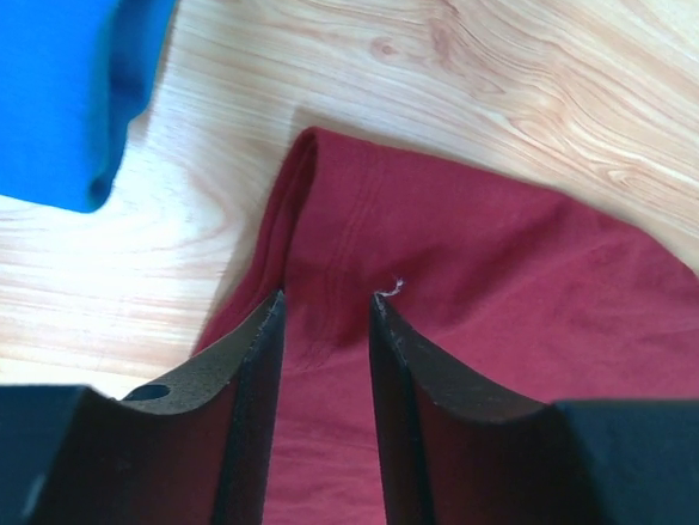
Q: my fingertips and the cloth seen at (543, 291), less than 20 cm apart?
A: Yes
